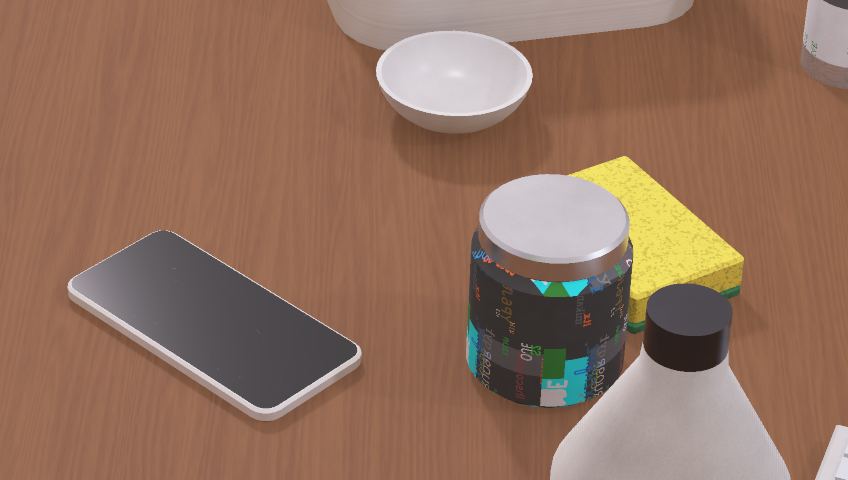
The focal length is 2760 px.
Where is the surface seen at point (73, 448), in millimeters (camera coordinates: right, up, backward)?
(-173, -103, -1362)

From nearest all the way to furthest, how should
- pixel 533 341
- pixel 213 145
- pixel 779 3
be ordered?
pixel 533 341 < pixel 213 145 < pixel 779 3

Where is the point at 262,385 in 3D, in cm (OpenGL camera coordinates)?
(-8.2, -7.4, -139.3)

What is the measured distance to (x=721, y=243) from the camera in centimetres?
147.2

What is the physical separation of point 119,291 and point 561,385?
0.801 ft

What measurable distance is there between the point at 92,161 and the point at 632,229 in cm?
31.3

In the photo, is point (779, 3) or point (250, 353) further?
point (779, 3)

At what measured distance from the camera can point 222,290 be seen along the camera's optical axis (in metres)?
1.455

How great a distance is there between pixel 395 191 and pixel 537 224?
0.653 ft

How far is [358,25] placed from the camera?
1664 millimetres

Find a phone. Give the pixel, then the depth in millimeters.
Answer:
(215, 325), 1431 millimeters

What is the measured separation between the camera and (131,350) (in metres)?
1.426

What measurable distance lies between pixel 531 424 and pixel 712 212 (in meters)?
0.215

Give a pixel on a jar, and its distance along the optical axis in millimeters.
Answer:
(549, 291), 1349 millimeters

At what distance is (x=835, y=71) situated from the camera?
1640 mm

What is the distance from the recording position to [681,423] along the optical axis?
96.2 cm

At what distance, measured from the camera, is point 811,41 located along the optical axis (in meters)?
1.643

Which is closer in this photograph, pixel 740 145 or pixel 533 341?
pixel 533 341

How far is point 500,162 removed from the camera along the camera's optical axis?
157.3cm
